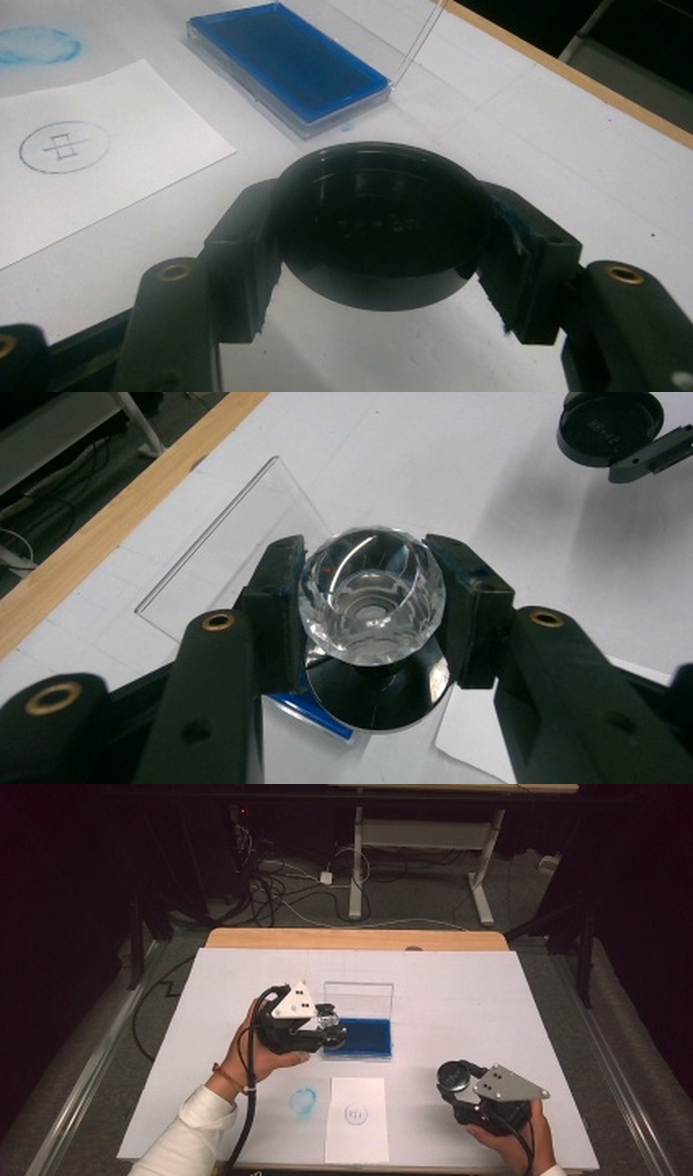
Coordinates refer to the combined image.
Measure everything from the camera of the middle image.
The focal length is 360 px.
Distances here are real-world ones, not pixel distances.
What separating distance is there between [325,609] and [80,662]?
11.32 inches

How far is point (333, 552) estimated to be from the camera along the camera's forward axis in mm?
101

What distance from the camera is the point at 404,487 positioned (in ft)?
1.111

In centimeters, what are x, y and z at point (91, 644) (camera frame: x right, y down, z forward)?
(-21.1, 4.7, 29.3)

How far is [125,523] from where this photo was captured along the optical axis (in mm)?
396

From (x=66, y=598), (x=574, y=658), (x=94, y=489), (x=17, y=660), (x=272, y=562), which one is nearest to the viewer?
(x=574, y=658)

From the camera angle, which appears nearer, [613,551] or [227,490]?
[613,551]

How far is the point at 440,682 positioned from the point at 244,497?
0.578 ft

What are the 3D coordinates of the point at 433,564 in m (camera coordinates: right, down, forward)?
(0.025, -0.006, 0.098)

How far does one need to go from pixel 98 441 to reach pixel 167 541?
1747mm

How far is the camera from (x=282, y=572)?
0.296 ft

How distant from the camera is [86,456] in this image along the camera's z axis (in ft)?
5.372

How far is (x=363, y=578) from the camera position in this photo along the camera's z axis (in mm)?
101

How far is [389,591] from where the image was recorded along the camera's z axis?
99 millimetres

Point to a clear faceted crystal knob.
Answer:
[371, 594]

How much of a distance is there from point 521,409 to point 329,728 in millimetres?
376

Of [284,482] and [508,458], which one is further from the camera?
[508,458]

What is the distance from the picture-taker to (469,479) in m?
0.332
